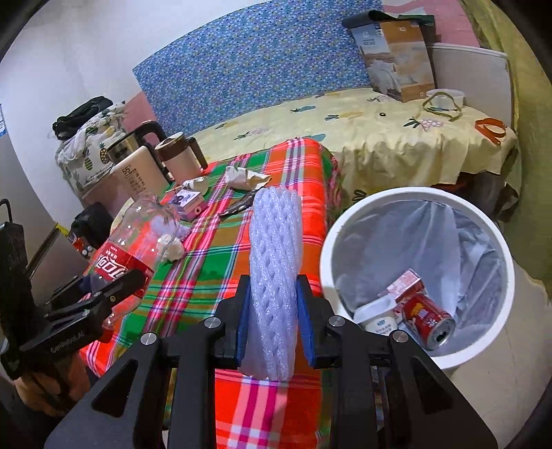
[request] Report the depth value at the spot at (336, 95).
[reply] 115.9 centimeters
[request] What distance separates the trash bin seen at (414, 197) from the camera?
[reply] 24.9 centimeters
[request] distance camera the spot at (99, 258)
[reply] 14.5 centimeters
[request] Camera distance of the spot at (320, 311)?
[reply] 8.5 centimeters
[request] What is the distance between the camera and the spot at (336, 318)?
[reply] 7.8 centimeters
[request] depth from camera for the spot at (422, 184)
[reply] 56.1 centimeters
